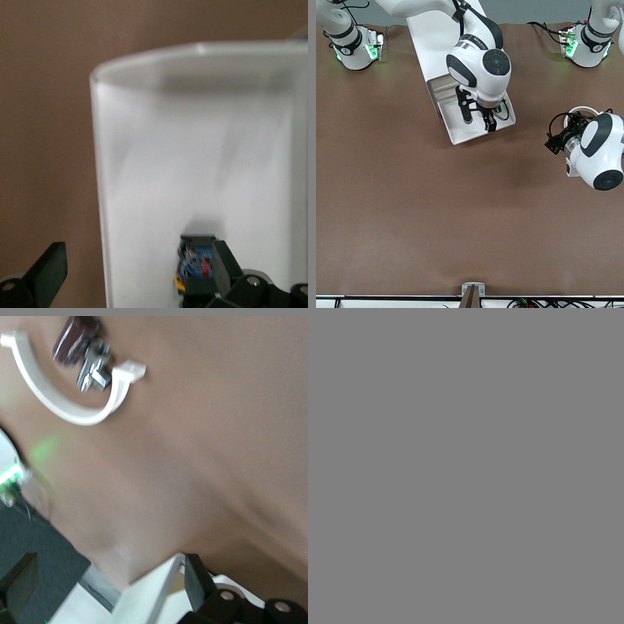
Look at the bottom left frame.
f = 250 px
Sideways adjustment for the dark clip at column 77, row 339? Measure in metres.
0.039 m left
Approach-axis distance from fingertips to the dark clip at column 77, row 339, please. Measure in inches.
3.9 in
